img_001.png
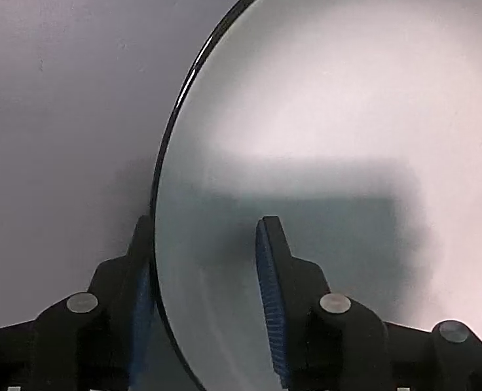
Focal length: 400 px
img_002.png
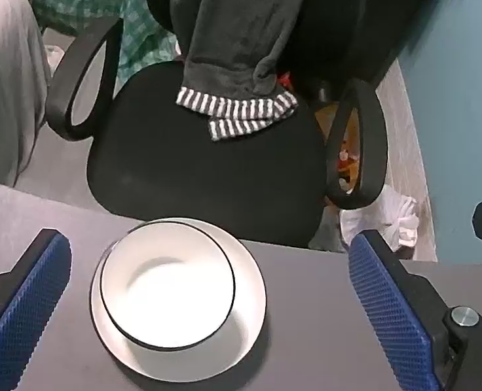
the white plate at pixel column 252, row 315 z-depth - 15 in.
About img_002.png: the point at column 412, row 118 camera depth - 40 in.
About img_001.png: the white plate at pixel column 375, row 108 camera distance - 5 in.
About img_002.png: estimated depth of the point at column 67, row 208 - 17 in.
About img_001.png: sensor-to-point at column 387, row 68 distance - 5 in.
